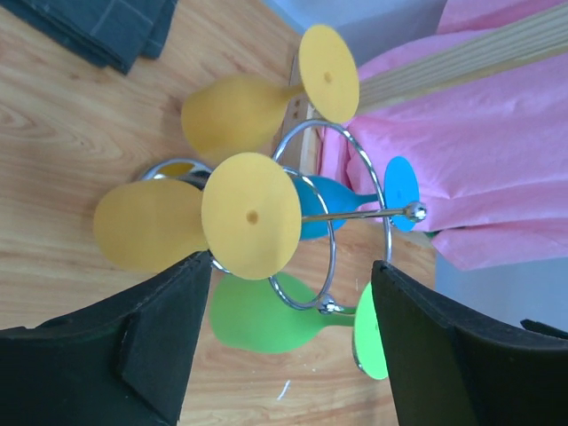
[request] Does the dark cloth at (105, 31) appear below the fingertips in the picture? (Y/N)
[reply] N.
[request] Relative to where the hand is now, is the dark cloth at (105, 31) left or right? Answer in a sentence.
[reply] The dark cloth is positioned to the gripper's left.
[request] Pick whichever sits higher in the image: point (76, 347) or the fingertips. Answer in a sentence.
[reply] In the image, the fingertips appear higher than point (76, 347).
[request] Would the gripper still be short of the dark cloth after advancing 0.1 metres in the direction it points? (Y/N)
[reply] Y
